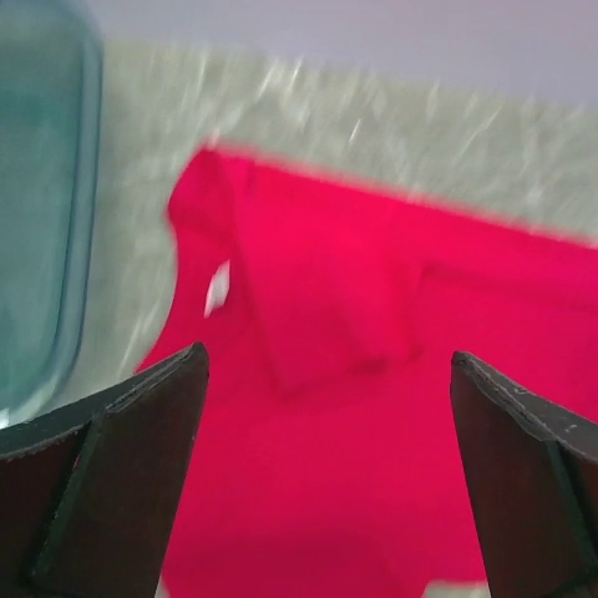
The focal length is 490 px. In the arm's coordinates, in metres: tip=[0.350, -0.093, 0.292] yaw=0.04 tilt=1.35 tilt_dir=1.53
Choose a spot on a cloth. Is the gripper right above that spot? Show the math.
Cloth: pixel (325, 491)
Spot straight below the gripper: (221, 464)
Error right in the picture ≈ 0.084 m
Error up in the picture ≈ -0.016 m
Picture right, in the arm's axes = (cos(yaw), sin(yaw)) = (cos(0.04), sin(0.04)) = (0.999, 0.040)
Picture up, in the arm's axes = (-sin(yaw), cos(yaw)) = (-0.040, 0.999)
Move = error right × picture right + error up × picture up = 0.084 × (0.999, 0.040) + (-0.016) × (-0.040, 0.999) = (0.085, -0.013) m
Target = tip + move = (0.350, -0.093) + (0.085, -0.013) = (0.435, -0.106) m
Distance to move = √(0.085² + (-0.013)²) = 0.086 m
Lined up (within 0.02 m)? 0.086 ≥ 0.02, so no
